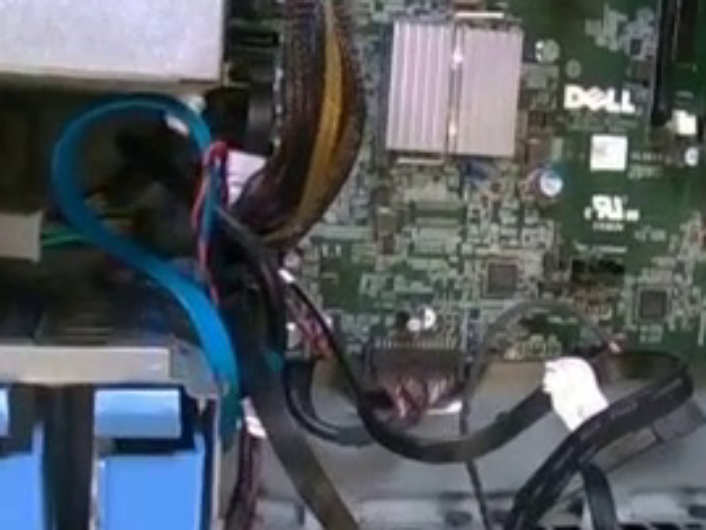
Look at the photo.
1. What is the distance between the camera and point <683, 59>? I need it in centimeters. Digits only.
33.8
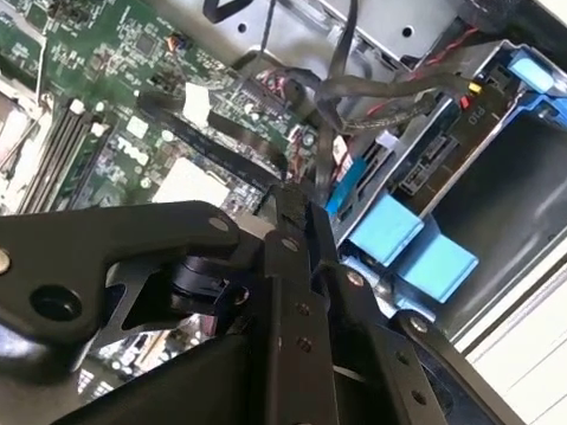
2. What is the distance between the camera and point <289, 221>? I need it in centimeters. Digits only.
13.4
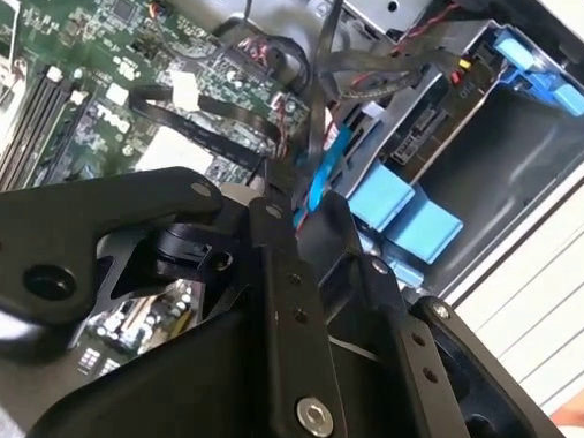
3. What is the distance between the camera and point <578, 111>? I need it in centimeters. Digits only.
18.8
